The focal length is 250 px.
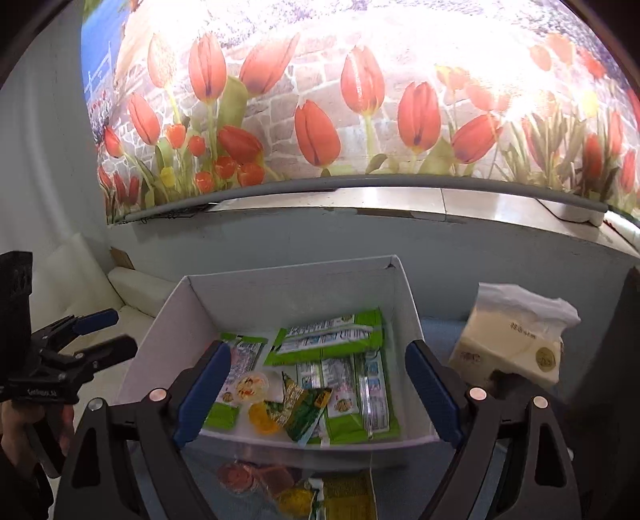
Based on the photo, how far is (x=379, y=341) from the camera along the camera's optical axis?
26.4 cm

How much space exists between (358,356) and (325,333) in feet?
0.165

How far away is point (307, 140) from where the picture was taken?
31.2cm

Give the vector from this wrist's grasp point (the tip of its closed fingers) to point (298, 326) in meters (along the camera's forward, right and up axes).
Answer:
(0.217, -0.025, -0.034)

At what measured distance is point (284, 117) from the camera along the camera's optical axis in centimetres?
29.6

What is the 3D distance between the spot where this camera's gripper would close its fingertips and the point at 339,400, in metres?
0.143

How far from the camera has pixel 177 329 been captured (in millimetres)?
283

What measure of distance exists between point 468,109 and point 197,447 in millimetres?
542

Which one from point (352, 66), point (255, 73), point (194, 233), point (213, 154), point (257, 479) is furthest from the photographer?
point (194, 233)

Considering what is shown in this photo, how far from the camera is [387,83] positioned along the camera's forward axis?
22.8cm

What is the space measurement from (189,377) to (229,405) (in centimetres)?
22.4

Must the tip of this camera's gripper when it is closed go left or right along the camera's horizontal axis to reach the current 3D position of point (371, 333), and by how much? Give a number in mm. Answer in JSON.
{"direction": "right", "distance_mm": 63}

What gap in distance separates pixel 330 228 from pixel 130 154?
504mm

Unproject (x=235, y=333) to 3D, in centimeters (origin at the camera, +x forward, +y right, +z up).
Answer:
(36.8, -12.7, -8.9)

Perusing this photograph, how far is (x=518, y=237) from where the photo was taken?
0.278 m

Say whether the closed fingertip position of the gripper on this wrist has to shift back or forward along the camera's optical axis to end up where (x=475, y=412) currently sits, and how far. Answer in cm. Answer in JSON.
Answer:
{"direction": "back", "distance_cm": 7.1}

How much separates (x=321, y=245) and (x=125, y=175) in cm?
53.7

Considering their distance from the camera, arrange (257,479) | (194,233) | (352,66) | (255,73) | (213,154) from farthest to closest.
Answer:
(194,233) > (213,154) > (255,73) > (352,66) > (257,479)

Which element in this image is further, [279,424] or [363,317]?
[363,317]

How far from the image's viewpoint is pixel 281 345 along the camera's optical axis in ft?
1.056

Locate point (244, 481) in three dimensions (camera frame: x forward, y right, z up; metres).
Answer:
(0.181, -0.073, -0.211)

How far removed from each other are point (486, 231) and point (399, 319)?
0.200 meters

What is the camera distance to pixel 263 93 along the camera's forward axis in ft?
0.905

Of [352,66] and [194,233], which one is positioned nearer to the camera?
[352,66]

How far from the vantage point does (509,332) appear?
19.3 centimetres

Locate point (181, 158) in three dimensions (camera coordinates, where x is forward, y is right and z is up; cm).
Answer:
(38.4, -25.7, 22.7)

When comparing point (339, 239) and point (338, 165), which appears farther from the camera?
point (339, 239)
